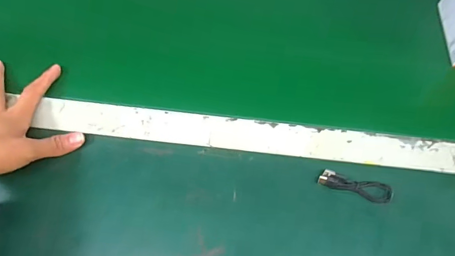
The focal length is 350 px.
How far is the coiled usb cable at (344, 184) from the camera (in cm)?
39.8
